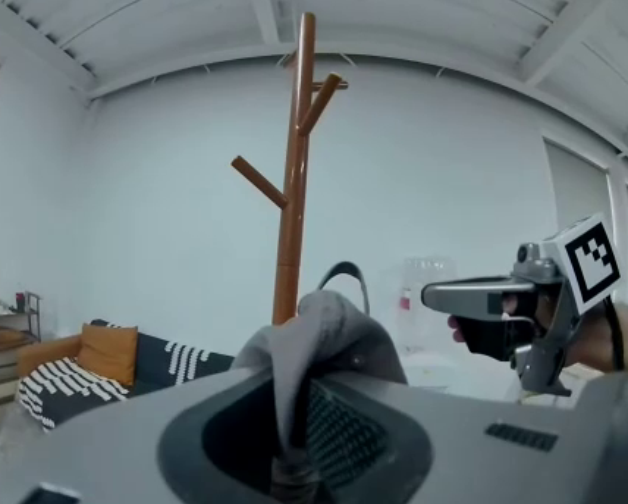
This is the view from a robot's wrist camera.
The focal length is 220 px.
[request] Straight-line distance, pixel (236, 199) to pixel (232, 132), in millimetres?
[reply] 481 millimetres
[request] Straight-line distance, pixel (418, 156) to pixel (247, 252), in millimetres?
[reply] 1184 millimetres
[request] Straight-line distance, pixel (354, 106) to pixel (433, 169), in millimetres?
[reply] 641 millimetres
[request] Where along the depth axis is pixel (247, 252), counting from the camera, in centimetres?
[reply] 121.6 centimetres
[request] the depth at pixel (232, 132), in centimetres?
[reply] 129.9 centimetres
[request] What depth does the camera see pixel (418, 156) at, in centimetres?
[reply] 126.6 centimetres
